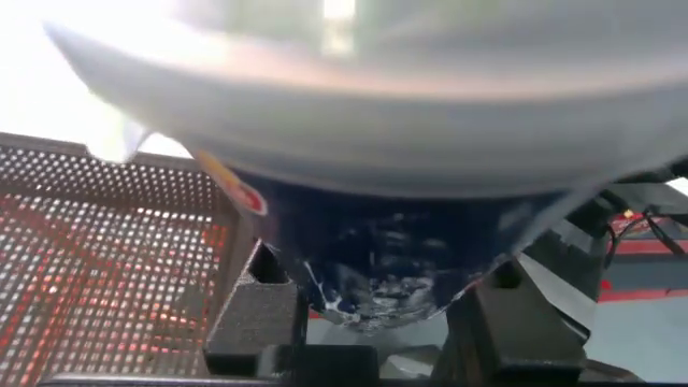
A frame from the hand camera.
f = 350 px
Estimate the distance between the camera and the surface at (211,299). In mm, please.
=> 404 mm
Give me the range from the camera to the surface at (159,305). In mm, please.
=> 391 mm
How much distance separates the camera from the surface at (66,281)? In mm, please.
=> 380 mm
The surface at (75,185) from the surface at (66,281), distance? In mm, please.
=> 109 mm
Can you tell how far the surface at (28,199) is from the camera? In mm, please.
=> 402 mm
